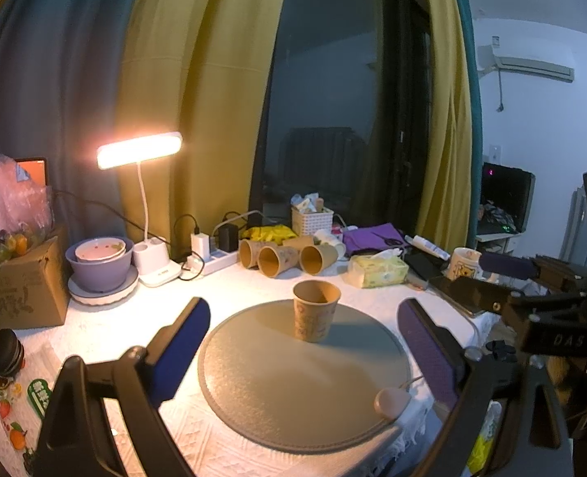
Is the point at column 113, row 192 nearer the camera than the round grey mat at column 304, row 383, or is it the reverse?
round grey mat at column 304, row 383

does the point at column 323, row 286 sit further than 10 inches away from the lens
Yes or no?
Yes.

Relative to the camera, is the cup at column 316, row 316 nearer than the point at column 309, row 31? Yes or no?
Yes.

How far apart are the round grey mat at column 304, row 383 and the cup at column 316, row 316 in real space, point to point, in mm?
100

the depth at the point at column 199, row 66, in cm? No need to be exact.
44

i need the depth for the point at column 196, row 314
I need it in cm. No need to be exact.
10

